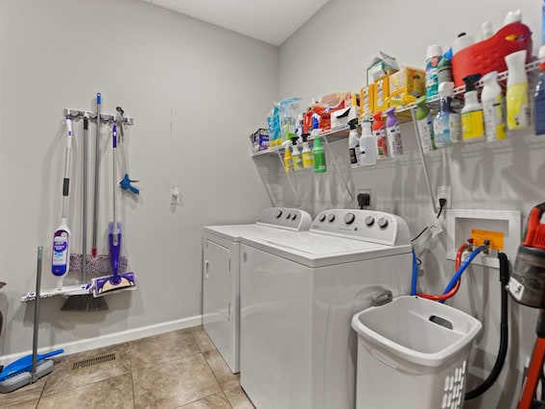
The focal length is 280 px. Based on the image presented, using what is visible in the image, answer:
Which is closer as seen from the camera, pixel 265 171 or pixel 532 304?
pixel 532 304

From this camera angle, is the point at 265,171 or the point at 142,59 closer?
the point at 142,59

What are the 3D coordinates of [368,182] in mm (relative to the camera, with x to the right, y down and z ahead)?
(639, -143, 1843)

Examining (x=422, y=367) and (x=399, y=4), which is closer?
(x=422, y=367)

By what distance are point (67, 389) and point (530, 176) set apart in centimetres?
258

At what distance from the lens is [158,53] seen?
233cm

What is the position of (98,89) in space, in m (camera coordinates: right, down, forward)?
(-1.30, -0.86, 2.13)

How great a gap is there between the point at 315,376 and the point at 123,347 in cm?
169

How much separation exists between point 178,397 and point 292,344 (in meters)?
0.88

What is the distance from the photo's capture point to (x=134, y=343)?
7.21 feet

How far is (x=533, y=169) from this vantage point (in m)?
1.09

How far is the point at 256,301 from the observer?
1.50 m

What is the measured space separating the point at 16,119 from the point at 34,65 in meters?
0.39

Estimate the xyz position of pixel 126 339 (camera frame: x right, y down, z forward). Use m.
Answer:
(-1.14, 1.05, 2.21)

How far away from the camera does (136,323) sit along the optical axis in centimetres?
226

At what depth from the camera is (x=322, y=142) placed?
2062 mm

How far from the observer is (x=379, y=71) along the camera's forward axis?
1446 mm

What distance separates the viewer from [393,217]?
147 centimetres

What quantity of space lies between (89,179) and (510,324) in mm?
2618

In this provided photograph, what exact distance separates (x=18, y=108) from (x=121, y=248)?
115 cm

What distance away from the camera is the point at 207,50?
253cm

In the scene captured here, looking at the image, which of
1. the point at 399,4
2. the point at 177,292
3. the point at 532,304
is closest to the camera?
the point at 532,304

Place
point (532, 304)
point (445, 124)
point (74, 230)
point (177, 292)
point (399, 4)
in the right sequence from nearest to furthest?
point (532, 304), point (445, 124), point (399, 4), point (74, 230), point (177, 292)
